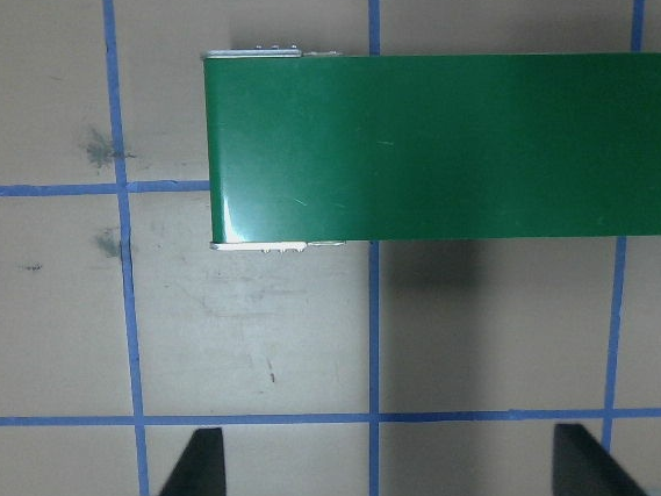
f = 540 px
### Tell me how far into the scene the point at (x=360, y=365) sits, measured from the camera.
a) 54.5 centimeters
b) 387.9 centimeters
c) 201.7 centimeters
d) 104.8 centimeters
a)

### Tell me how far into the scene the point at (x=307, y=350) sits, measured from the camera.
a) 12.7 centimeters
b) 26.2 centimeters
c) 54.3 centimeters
c)

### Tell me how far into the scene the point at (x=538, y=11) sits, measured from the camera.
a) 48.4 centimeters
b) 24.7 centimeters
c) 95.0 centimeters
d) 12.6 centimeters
a)

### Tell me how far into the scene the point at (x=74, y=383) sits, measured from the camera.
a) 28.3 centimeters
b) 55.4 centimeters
b)

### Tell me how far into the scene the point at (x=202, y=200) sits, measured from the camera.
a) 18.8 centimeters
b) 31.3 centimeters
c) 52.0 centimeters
c)

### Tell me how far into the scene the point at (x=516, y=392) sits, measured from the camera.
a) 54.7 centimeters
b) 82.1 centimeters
a)

